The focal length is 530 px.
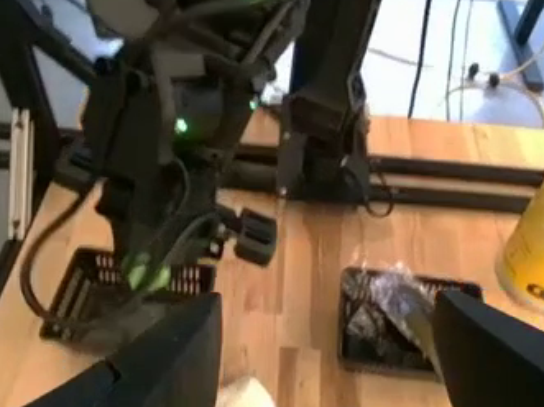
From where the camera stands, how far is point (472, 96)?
90.45 inches

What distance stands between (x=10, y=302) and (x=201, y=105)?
0.39 m

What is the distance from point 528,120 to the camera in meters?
2.21

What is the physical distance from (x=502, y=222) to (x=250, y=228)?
1.415 feet

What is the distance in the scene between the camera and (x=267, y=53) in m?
0.35

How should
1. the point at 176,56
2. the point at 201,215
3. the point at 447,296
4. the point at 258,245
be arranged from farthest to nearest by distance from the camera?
1. the point at 258,245
2. the point at 201,215
3. the point at 176,56
4. the point at 447,296

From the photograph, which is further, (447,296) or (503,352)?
(447,296)

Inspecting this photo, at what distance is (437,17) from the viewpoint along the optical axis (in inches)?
106.53

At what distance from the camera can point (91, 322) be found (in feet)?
1.86

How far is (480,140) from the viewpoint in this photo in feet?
2.66

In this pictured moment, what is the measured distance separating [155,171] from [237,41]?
9.9cm

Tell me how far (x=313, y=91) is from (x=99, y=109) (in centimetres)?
33.3

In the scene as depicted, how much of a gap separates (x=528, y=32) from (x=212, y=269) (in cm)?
258.4

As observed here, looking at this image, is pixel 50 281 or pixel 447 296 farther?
pixel 50 281

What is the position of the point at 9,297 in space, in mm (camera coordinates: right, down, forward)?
(-294, 106, 597)

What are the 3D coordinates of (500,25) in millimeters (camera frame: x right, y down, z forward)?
(1169, -911, 2706)

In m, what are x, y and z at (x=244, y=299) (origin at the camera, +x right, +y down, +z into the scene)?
(-0.032, 0.111, 0.613)

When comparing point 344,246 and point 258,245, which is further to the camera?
point 344,246

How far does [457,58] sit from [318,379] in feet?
7.45

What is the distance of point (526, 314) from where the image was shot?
619 mm

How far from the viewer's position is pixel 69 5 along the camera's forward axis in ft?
7.99

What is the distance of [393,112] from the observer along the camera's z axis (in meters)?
2.17

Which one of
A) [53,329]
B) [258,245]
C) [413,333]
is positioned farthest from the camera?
[53,329]
